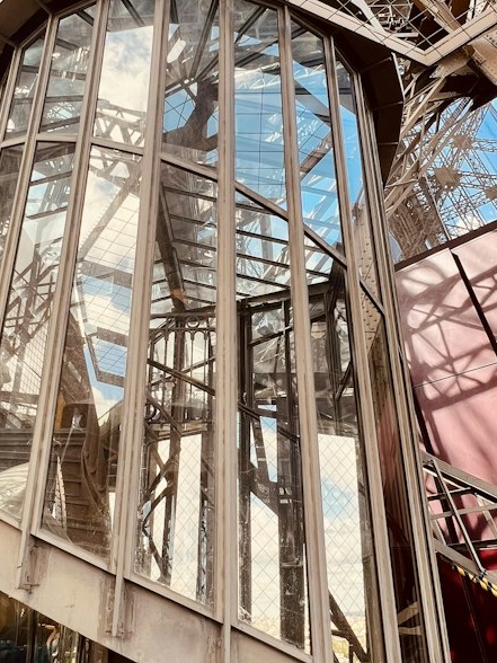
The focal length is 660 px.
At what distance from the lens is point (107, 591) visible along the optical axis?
3.71 meters

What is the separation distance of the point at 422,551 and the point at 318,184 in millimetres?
3237

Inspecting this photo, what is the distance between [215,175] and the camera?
517cm

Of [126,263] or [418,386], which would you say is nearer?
[126,263]

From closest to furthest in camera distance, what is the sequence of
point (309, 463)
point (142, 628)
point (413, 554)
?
point (142, 628)
point (309, 463)
point (413, 554)

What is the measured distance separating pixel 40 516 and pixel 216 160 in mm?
2977

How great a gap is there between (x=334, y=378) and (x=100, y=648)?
248 cm

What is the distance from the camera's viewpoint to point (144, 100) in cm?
528

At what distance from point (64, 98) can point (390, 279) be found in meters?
3.50

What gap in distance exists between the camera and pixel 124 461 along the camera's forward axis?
4.08 m

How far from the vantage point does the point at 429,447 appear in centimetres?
1372

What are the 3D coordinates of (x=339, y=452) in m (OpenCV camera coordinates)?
(0.65, 0.88, 4.93)

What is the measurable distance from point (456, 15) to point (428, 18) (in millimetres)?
545

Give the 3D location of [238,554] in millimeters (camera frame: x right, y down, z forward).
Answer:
(-76, 1355, 4079)

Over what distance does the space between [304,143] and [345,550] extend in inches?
132

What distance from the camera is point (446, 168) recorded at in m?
18.3

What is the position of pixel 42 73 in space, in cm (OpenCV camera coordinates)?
(-189, -235, 582)

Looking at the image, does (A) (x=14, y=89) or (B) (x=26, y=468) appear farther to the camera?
(A) (x=14, y=89)

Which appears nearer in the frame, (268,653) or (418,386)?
(268,653)

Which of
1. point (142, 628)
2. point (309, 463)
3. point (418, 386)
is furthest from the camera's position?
point (418, 386)

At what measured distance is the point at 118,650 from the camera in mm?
3539

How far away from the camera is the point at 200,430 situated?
437 centimetres

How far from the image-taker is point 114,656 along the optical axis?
12.7ft
